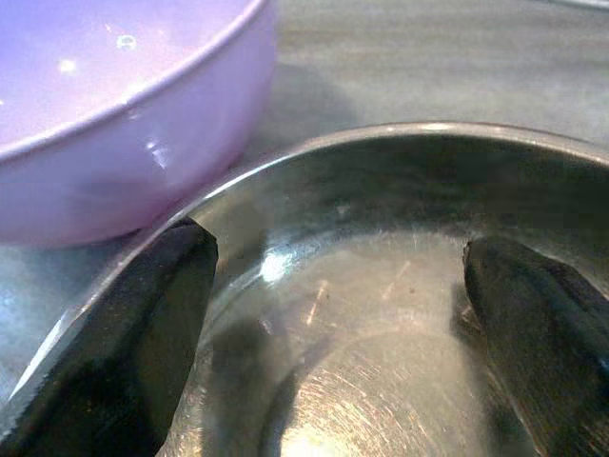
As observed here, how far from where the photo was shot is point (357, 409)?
9.8cm

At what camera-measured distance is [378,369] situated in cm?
10.3

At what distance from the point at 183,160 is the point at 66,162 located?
2.7cm

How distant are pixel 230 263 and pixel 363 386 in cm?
5.0

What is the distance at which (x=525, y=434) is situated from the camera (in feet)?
0.278

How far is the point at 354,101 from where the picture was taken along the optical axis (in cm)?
16.5

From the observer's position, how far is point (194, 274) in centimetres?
8.3

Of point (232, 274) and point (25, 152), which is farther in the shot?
point (232, 274)

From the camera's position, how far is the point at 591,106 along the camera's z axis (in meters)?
0.142

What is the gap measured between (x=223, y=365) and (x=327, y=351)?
0.029m

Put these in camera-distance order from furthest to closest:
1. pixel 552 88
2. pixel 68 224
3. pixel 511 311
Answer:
pixel 552 88
pixel 68 224
pixel 511 311

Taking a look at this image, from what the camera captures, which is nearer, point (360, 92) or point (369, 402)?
point (369, 402)

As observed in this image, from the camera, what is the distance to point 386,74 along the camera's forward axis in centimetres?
17.3

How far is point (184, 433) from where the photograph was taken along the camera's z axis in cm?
9.5

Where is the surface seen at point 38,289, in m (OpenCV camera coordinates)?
(-0.087, 0.022, 0.126)

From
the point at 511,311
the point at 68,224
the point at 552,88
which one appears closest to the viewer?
the point at 511,311

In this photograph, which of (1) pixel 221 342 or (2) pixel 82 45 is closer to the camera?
(1) pixel 221 342

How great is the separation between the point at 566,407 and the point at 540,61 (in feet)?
0.503

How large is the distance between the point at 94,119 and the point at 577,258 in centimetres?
12.4

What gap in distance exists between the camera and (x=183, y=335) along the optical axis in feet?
0.249

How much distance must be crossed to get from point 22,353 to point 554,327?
0.135m

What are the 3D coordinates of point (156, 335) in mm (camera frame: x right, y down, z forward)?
(-25, 19, 64)

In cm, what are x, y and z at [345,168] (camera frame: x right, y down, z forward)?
(1.2, -1.5, 11.1)
